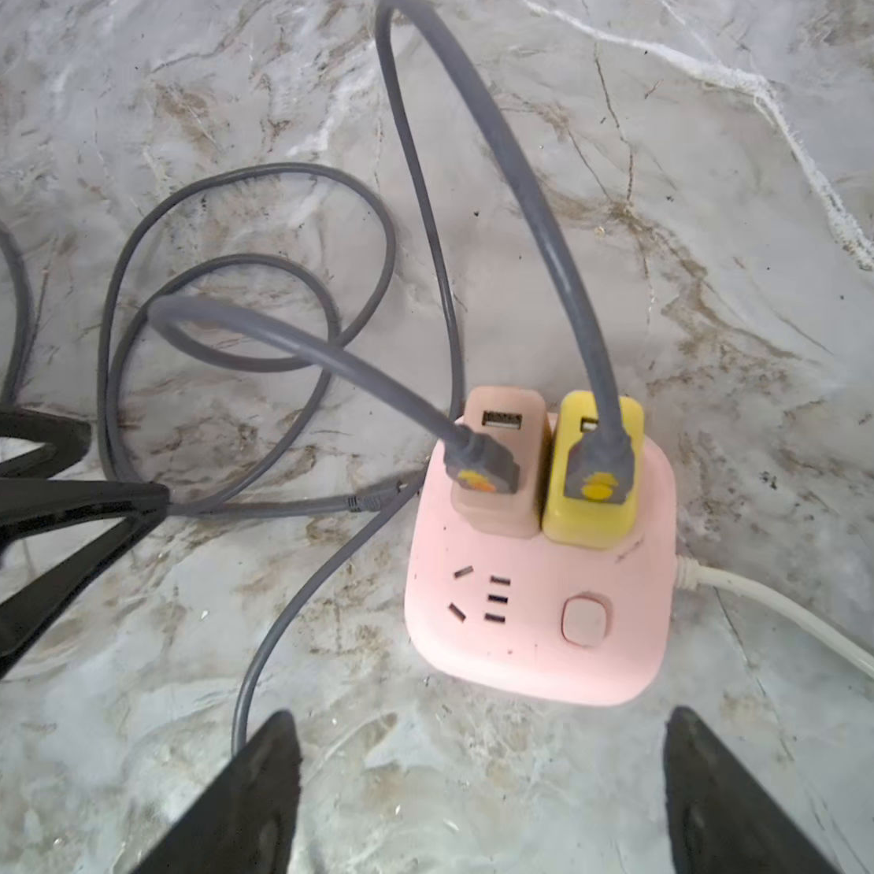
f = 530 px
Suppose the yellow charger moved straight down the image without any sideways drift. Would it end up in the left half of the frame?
no
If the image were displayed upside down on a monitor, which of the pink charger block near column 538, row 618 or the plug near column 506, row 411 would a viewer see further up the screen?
the pink charger block
